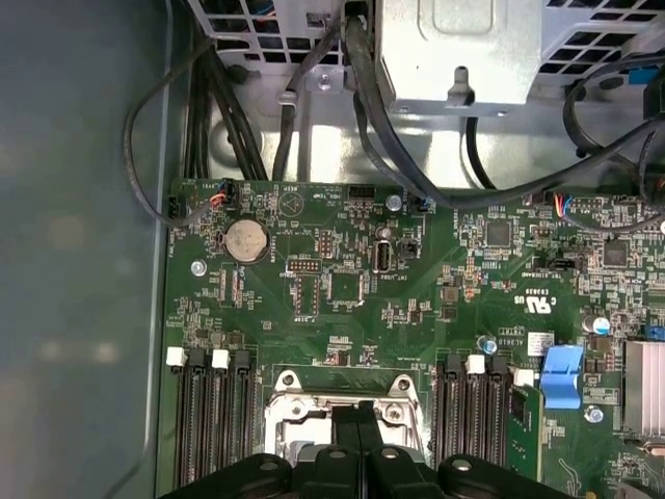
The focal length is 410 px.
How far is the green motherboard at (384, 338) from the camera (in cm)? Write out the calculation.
True span ≈ 22.8 cm
Endpoints: (164, 337), (631, 340)
Span in the image = √((631 − 164)² + (340 − 337)²) = 467 px
Depth = focal length × true span ÷ span in the image = 410 × 22.8 ÷ 467 = 20.0 cm
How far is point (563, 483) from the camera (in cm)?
19.7
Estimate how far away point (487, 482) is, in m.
0.095
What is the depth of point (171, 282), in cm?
20.2
